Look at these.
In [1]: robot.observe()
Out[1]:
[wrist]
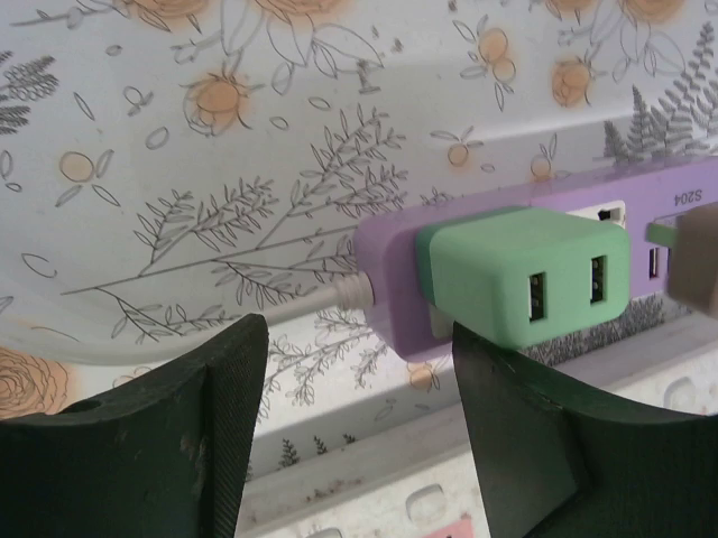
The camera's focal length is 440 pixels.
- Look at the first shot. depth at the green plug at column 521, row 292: 10 cm
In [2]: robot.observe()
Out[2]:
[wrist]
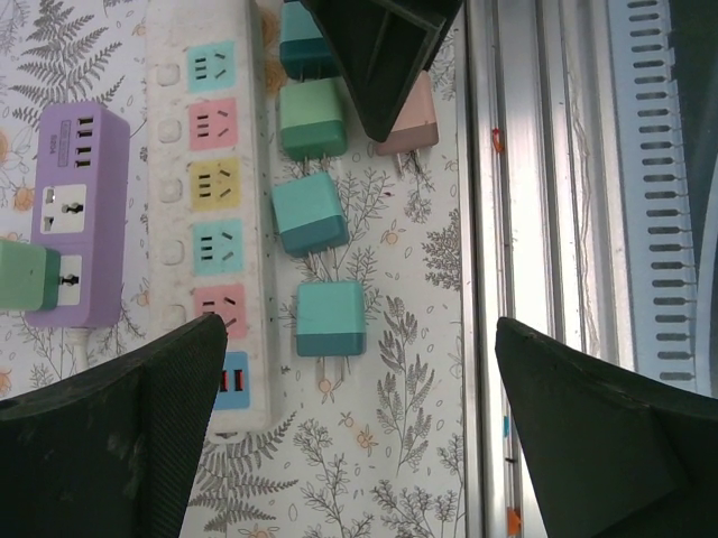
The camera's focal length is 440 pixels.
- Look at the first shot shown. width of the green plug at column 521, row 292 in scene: 5 cm
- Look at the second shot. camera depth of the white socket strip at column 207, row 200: 28 cm
